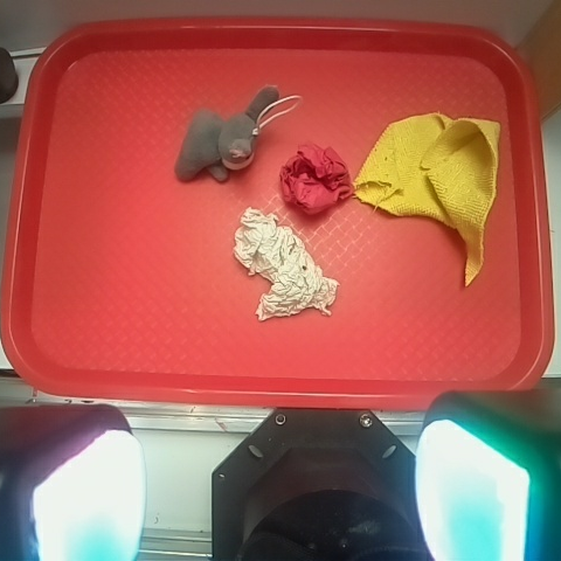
compared to the red plastic tray at [124, 293], the red wad is more to the right in this shot.
Vertical direction of the red wad from the red plastic tray at [124, 293] in the frame: up
